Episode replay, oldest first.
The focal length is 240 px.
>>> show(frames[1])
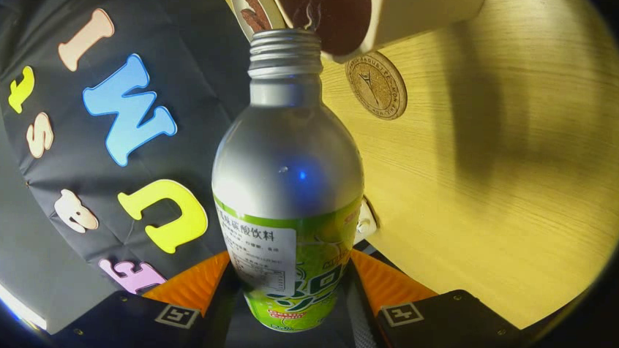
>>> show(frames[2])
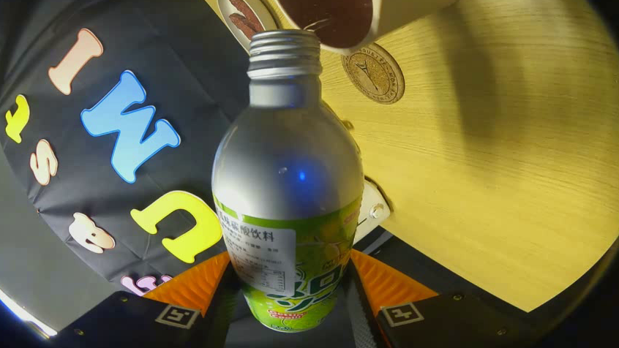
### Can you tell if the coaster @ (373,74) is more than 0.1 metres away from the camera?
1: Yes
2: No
1

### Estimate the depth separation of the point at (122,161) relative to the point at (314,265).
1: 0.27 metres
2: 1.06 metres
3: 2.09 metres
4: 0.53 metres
4

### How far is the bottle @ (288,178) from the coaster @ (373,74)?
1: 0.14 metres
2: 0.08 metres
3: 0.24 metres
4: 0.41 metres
3

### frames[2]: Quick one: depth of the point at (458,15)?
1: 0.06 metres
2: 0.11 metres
2

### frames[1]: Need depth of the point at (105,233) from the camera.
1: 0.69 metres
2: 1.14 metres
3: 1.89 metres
1

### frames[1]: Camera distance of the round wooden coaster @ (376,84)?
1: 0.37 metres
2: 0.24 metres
2

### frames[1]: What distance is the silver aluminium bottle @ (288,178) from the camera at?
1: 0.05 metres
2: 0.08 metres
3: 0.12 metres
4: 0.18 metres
2

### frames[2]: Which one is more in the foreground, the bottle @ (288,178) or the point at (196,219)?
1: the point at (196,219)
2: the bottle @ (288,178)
2

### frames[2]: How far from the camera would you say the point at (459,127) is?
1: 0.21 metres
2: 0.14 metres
1

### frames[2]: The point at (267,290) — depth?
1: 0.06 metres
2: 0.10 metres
2

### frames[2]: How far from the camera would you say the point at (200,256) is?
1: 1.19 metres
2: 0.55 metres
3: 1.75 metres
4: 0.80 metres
4

